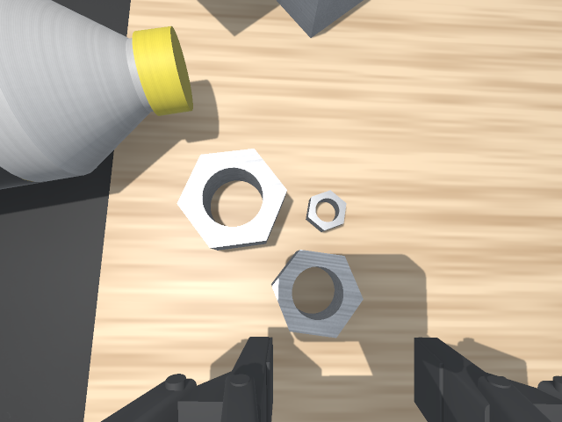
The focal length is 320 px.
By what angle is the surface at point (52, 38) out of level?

33°

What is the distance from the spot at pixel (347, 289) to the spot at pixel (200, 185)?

7.2 cm

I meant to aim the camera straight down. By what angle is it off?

10°

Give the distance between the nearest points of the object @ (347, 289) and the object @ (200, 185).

1.3 cm

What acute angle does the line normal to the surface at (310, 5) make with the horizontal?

0°

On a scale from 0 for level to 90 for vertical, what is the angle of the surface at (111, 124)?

80°

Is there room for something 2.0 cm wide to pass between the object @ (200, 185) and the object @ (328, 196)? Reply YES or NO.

NO

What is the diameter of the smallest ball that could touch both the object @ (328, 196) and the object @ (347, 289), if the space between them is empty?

1.0 cm

